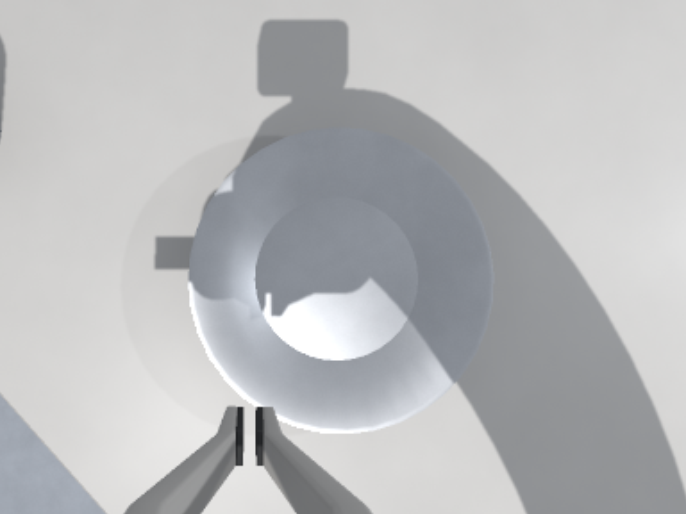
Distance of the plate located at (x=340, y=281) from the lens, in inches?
approx. 10.3 inches
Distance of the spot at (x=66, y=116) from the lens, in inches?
approx. 9.1 inches
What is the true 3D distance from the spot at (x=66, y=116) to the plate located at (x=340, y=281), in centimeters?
approx. 18.7 centimeters
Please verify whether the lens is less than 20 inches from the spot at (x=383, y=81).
yes
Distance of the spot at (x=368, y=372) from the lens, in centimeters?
approx. 25.8 centimeters
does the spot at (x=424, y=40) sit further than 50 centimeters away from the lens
no
